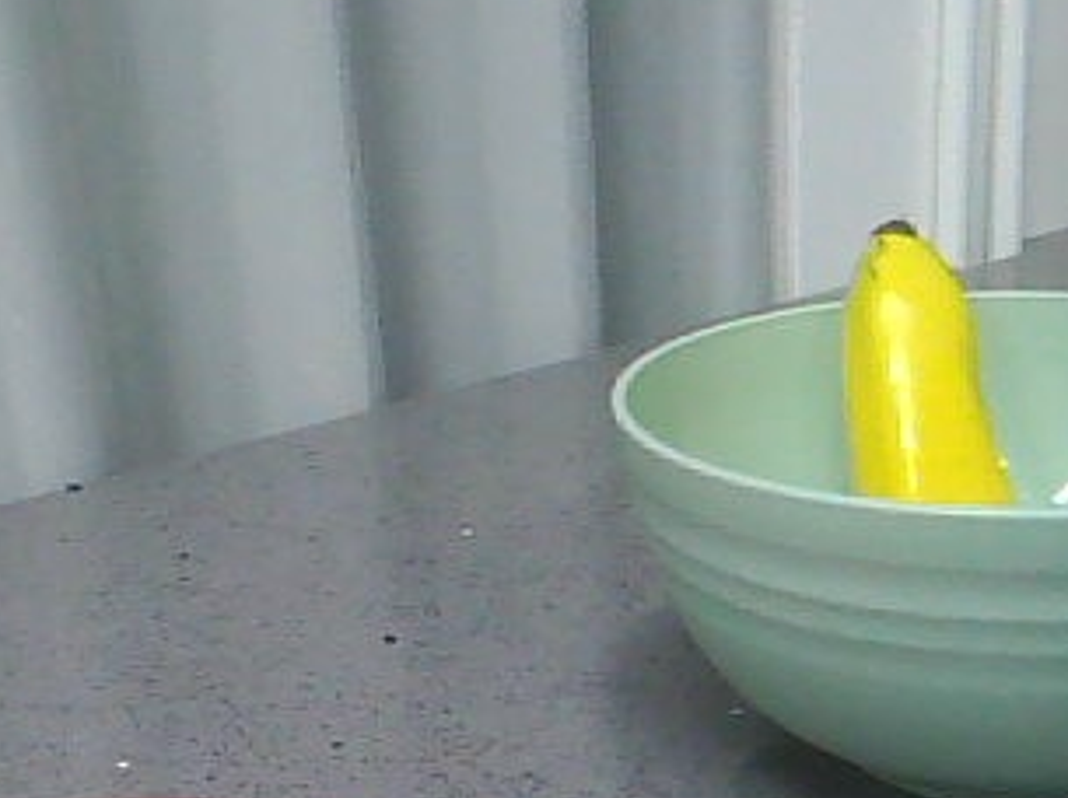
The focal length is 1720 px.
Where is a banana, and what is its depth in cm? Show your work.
Location: (919, 421)
Edges: (846, 373), (975, 359)
Size in pixels = √((975 - 846)² + (373 - 359)²) = 130 px
Real size ≈ 3.5 cm
Distance from the camera = focal length · real size / size in pixels = 1720 · 3.5 / 130 = 46.3 cm
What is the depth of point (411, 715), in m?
0.492
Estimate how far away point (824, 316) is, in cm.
50.6
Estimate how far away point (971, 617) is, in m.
0.346
